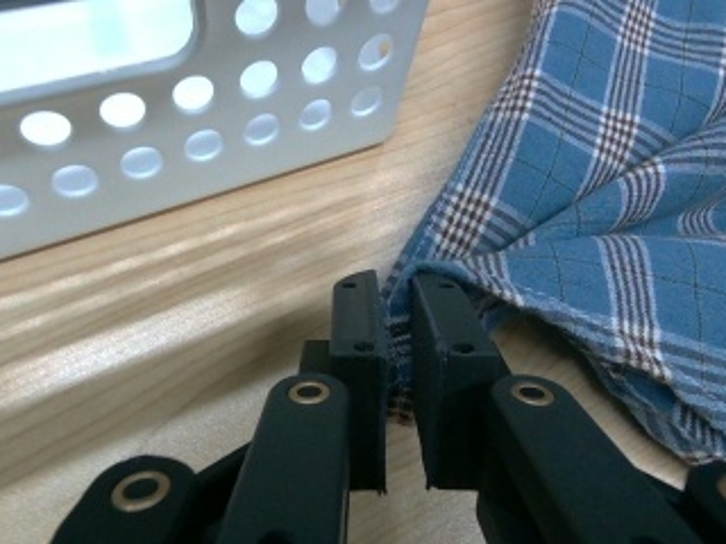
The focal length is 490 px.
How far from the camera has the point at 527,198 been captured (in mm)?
130

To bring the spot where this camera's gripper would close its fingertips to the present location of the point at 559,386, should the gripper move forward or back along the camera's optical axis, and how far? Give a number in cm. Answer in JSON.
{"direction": "back", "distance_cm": 4.2}

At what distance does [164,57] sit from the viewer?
9.9 centimetres

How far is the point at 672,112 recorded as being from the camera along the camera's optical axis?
16.3 centimetres

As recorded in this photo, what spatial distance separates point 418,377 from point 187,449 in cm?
5.5

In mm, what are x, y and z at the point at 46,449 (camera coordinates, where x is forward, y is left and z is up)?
(103, 69, -39)

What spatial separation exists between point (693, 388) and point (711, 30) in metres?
0.138

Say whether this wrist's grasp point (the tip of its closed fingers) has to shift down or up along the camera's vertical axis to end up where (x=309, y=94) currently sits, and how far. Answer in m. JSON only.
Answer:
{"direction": "up", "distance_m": 0.052}

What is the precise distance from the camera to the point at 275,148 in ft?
0.439

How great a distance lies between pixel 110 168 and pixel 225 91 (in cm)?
3.3

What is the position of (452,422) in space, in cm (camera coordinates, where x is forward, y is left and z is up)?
(7.7, -1.4, -2.3)

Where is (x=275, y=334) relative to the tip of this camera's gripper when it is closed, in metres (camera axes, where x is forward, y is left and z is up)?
(0.010, 0.027, -0.008)

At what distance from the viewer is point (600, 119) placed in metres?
0.150

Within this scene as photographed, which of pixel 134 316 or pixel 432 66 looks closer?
pixel 134 316

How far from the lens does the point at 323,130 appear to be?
0.136 metres

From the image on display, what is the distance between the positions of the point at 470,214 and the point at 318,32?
0.056 meters

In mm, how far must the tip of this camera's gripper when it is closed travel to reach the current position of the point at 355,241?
31

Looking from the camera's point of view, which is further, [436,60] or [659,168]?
[436,60]

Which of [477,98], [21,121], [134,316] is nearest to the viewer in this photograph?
[21,121]

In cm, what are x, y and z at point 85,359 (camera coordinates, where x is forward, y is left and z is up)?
(11.3, 6.6, -2.1)

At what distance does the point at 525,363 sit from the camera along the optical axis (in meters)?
0.124

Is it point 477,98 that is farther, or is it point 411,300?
point 477,98

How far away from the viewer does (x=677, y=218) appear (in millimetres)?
151

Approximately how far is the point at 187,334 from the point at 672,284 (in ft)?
0.388

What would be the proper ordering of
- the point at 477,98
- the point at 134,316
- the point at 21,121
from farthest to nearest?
1. the point at 477,98
2. the point at 134,316
3. the point at 21,121

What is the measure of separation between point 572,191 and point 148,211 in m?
0.116

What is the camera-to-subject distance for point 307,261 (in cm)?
13.5
